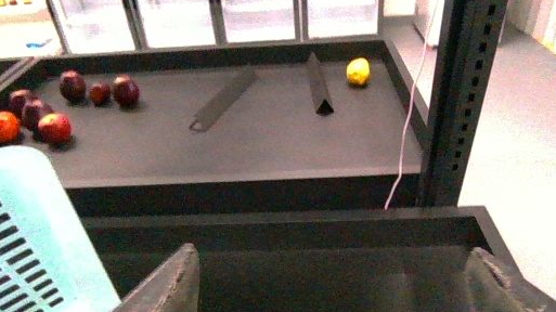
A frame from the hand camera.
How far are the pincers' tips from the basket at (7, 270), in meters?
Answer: About 0.366 m straight-line.
